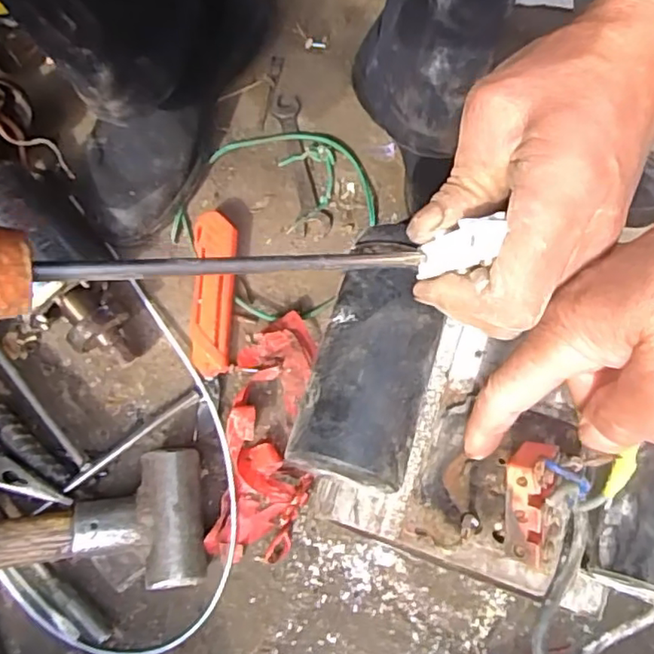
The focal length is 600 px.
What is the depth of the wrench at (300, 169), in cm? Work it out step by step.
Edge pixels: (281, 94), (307, 236)
True size across the line of sight ≈ 12.7 cm
Size in the image = √((307 − 281)² + (236 − 94)²) = 144 px
Distance from the camera = focal length × true size / size in the image = 600 × 12.7 / 144 = 52.9 cm
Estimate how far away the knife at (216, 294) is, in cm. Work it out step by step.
Edge pixels: (216, 210), (207, 378)
True size across the line of sight ≈ 13.6 cm
Size in the image = √((216 − 207)² + (378 − 210)²) = 168 px
Distance from the camera = focal length × true size / size in the image = 600 × 13.6 / 168 = 48.6 cm
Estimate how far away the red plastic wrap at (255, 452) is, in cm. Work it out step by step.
Edge pixels: (282, 316), (239, 558)
True size across the line of sight ≈ 18.3 cm
Size in the image = √((282 − 239)² + (558 − 316)²) = 246 px
Distance from the camera = focal length × true size / size in the image = 600 × 18.3 / 246 = 44.6 cm
